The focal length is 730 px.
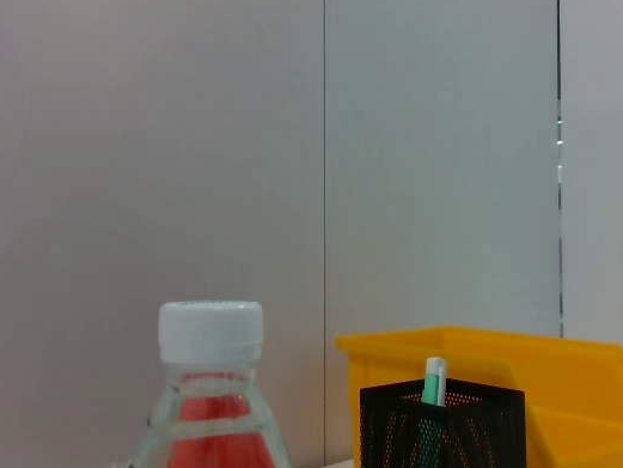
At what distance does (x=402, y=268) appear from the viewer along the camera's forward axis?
758mm

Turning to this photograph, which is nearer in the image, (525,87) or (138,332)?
(138,332)

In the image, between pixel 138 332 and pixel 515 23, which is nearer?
pixel 138 332

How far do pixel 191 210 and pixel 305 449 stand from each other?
0.245 m

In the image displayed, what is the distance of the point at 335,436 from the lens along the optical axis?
689mm

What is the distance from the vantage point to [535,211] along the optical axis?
0.919 m

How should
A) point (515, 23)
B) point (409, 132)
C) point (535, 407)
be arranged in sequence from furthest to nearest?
point (515, 23), point (409, 132), point (535, 407)

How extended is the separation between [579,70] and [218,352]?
2.780 feet

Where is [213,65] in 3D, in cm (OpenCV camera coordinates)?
(-8.2, -14.2, 61.5)

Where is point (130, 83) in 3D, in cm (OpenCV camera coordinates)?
(-13.9, -11.6, 56.6)

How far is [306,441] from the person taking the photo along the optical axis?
2.188ft

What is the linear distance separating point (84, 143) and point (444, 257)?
41.8 cm

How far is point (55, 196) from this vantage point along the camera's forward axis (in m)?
0.526

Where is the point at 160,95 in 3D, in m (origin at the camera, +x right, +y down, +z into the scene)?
(-0.119, -0.110, 0.582)

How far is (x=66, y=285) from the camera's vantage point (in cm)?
53.0

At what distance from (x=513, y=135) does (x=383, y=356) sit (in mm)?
426

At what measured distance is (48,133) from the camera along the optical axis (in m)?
0.524

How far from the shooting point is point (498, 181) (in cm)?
87.0

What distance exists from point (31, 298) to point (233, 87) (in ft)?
0.790

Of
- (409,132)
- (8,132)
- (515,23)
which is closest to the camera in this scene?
(8,132)

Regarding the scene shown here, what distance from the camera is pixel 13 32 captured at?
511mm

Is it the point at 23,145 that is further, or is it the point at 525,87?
the point at 525,87

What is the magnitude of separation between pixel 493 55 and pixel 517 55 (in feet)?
0.161
